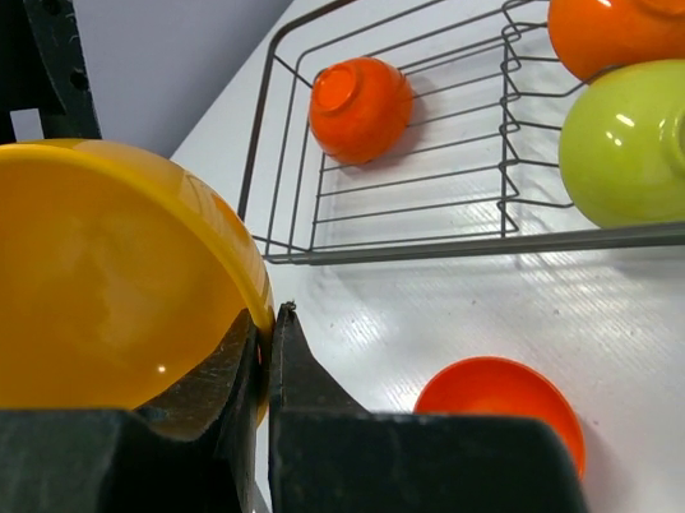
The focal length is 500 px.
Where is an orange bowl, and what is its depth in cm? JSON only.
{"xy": [360, 111], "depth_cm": 47.5}
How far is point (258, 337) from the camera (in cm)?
12.3
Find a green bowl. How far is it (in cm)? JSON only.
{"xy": [624, 128], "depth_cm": 28.2}
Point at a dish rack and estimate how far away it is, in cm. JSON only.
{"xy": [468, 185], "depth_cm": 45.4}
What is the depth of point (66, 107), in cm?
20.2
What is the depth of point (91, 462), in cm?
3.2
